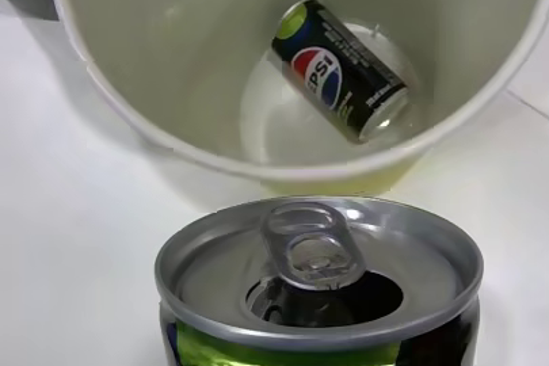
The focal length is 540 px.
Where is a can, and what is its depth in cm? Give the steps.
Position in the image: (339, 73)
Edge pixels: (282, 19), (392, 122)
Apparent size = sqrt((392 - 282)^2 + (122 - 19)^2) = 151 px
Physical size ≈ 11.5 cm
Distance = focal length * physical size / apparent size = 540 * 11.5 / 151 = 41.1 cm
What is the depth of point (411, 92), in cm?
41.1
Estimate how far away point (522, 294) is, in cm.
40.3
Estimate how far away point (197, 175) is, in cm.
43.6
